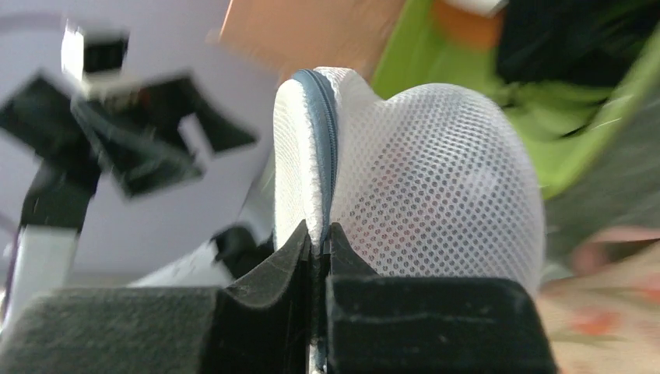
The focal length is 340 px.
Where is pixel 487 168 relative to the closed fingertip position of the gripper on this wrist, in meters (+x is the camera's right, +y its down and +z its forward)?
(0.075, -0.026, 0.006)

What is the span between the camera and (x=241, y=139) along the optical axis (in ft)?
1.233

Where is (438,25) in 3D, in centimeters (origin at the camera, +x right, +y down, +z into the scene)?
(13.6, -21.2, 44.5)

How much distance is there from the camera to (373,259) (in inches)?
5.45

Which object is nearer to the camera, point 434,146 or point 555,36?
point 434,146

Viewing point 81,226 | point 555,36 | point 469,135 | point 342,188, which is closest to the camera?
point 342,188

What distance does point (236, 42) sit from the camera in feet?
1.181

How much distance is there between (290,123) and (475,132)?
89 mm

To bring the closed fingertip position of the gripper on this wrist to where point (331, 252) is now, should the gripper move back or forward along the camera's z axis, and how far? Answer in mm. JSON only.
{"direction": "back", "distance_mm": 48}

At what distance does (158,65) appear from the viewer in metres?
0.670

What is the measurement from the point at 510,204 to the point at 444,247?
3.8cm

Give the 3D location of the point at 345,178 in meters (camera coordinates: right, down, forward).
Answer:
(0.004, -0.003, 0.140)

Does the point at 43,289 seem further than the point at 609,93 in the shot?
Yes

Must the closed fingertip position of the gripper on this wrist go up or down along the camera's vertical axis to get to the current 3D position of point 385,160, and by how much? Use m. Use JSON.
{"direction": "up", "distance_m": 0.030}

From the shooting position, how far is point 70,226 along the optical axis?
396mm

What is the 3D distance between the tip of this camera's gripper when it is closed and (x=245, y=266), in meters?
0.431

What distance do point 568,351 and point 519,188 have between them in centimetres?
17.5

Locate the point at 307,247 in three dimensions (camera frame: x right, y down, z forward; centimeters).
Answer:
(-0.9, 2.0, 10.7)

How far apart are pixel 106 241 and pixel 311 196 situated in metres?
0.813

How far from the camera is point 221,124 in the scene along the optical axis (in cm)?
37.6

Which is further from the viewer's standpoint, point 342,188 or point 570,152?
point 570,152

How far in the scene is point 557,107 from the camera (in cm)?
33.5

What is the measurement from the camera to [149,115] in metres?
0.357

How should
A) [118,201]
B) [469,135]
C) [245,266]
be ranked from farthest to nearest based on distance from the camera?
[118,201] → [245,266] → [469,135]

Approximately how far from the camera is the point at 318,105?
135 millimetres

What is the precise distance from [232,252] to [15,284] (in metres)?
0.260

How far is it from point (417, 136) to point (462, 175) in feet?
0.088
